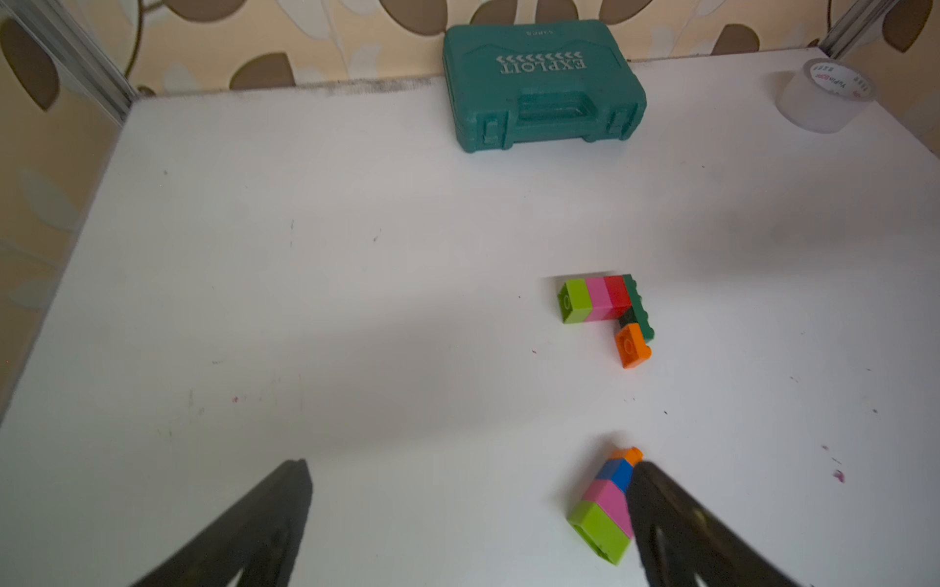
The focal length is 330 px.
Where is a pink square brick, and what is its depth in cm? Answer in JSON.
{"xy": [602, 304], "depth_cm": 30.4}
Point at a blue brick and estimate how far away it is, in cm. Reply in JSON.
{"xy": [618, 469], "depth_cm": 25.3}
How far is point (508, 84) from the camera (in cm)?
40.4
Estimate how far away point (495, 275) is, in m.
0.350
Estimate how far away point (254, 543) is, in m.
0.072
